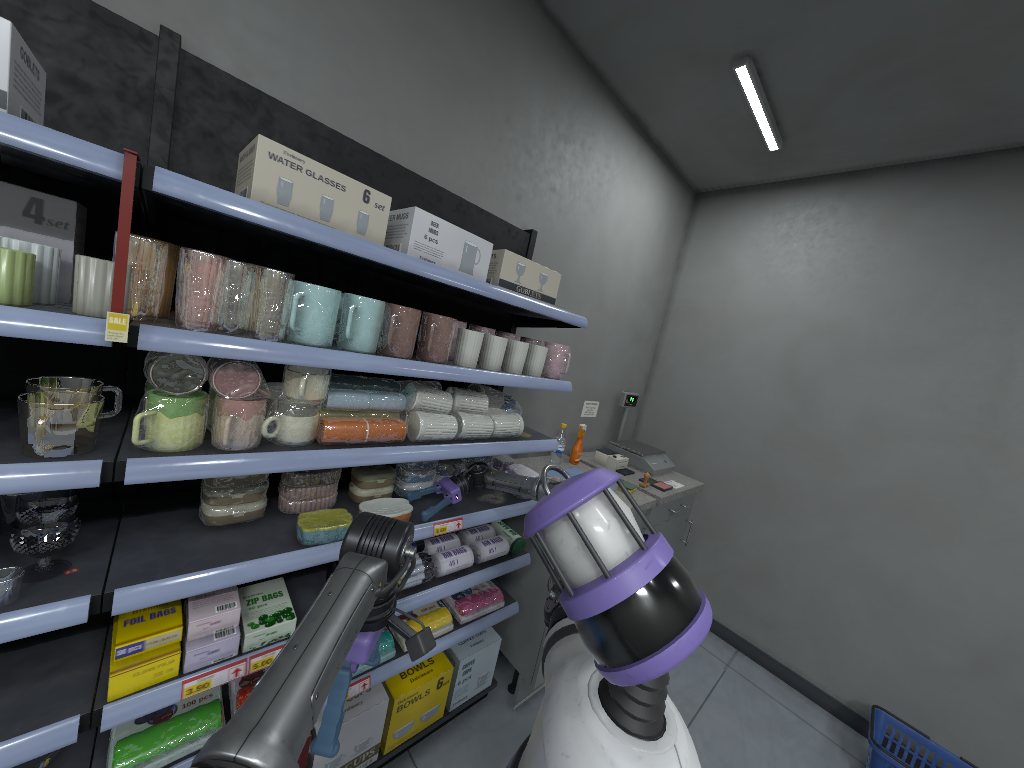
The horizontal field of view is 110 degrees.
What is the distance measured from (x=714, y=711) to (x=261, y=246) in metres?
2.54

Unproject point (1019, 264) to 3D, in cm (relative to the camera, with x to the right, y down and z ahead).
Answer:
(209.9, -49.4, 149.0)

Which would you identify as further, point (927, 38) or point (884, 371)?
point (884, 371)

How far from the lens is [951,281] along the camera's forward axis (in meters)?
1.62

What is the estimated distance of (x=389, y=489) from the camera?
1092 millimetres

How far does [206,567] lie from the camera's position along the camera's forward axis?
0.70m

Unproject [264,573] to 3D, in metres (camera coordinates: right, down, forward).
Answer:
(-0.513, 0.393, 0.746)

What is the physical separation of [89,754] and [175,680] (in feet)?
0.86

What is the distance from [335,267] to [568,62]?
52.18 inches

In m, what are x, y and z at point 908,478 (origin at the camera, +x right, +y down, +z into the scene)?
(1.832, 0.437, 1.664)

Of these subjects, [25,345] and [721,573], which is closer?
[25,345]

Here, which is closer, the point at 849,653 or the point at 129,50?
the point at 129,50

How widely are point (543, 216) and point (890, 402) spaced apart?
1872 millimetres

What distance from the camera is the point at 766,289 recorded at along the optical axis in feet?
6.96

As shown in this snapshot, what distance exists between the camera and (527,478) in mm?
1082

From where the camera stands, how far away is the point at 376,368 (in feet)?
2.63

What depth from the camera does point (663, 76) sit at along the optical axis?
155.6 cm

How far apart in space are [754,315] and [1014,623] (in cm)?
163.7

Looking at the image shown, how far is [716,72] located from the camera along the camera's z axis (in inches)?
58.17

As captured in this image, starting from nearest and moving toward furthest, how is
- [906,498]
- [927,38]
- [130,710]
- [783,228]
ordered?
[130,710], [927,38], [906,498], [783,228]

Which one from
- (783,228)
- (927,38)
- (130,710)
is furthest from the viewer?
(783,228)

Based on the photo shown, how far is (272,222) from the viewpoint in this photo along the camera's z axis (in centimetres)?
62.1

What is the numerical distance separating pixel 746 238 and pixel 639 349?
0.91 meters
